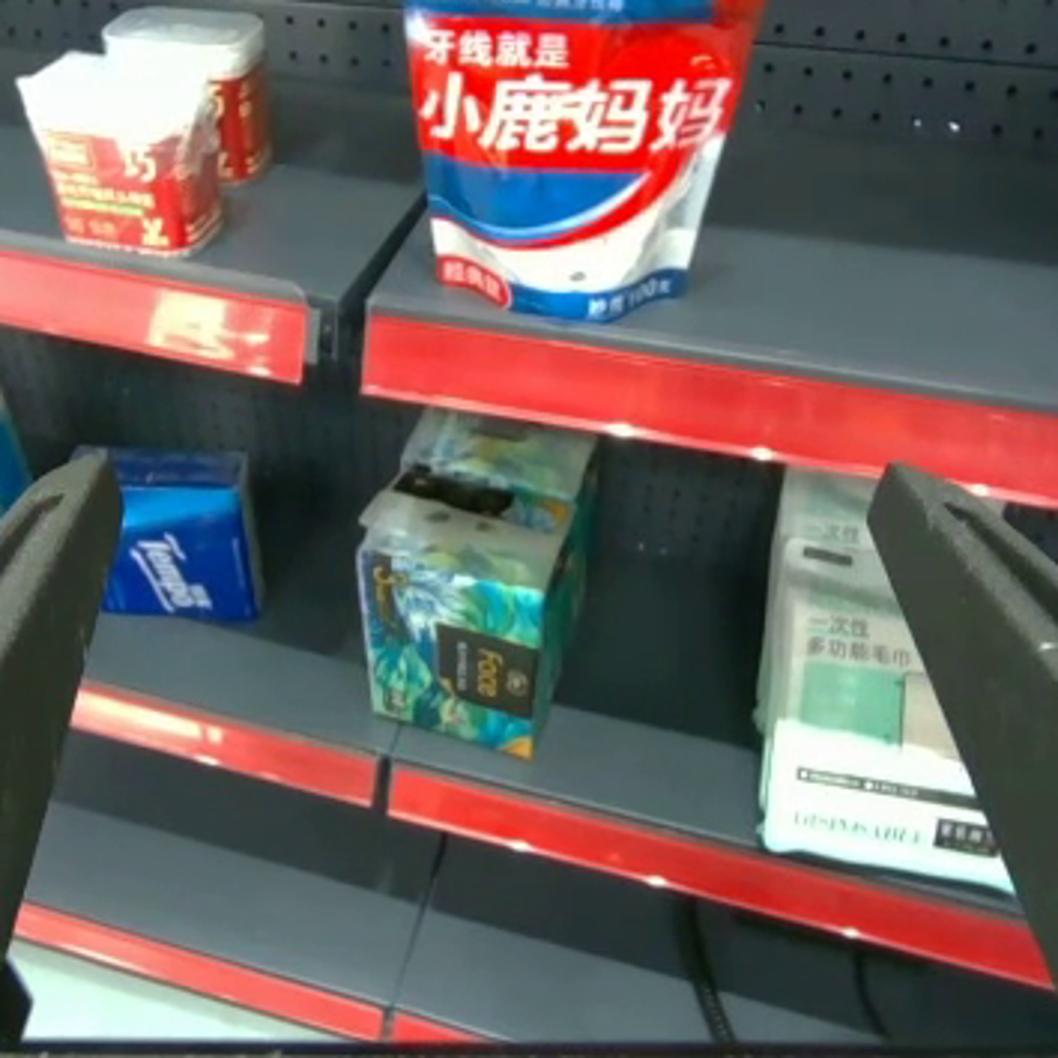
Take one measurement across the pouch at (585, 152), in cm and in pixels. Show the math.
Real span ≈ 13.3 cm
Edge pixels: (422, 152), (721, 152)
Span in the image = 721 - 422 = 299 px
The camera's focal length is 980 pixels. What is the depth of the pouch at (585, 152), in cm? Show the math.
Depth = focal length × real span / span in the image = 980 × 13.3 / 299 = 43.6 cm
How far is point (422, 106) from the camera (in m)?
0.430
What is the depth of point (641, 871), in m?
0.691
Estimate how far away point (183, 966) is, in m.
0.943
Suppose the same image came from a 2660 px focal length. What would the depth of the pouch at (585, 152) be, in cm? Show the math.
Depth = focal length × real span / span in the image = 2660 × 13.3 / 299 = 118.3 cm
